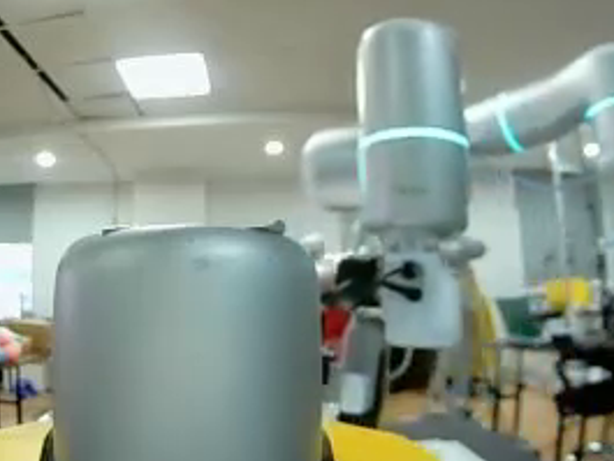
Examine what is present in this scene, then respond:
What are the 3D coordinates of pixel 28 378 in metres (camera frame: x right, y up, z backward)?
(-2.703, -1.534, -4.177)

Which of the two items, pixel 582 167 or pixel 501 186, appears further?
pixel 501 186

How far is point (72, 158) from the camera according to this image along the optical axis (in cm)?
442.9

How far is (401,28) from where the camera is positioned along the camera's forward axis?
40.9 cm

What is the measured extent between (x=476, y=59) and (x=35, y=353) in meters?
3.50

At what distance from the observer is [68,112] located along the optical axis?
366.3 centimetres

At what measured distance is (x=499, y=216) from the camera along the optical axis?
5.21m

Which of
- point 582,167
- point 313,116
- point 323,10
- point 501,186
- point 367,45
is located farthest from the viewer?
point 501,186

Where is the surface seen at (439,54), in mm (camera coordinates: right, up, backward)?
(122, 151, -404)

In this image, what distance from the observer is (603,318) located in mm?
2652

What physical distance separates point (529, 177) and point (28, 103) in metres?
5.09

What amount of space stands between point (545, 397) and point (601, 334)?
1.72 m

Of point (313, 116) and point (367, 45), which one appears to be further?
point (313, 116)

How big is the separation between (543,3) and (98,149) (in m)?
3.96

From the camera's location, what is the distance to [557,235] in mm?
4928

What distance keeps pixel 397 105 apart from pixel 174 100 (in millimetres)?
3651

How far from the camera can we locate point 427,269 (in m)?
0.39

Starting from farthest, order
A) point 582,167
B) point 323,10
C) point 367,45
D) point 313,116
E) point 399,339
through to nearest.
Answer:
1. point 582,167
2. point 313,116
3. point 323,10
4. point 367,45
5. point 399,339

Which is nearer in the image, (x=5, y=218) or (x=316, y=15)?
(x=316, y=15)

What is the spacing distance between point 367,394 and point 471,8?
2973mm

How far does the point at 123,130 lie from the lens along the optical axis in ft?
13.09

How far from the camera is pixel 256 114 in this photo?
4.14 m

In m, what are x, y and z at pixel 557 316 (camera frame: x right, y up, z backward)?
(2.550, -0.844, -4.431)
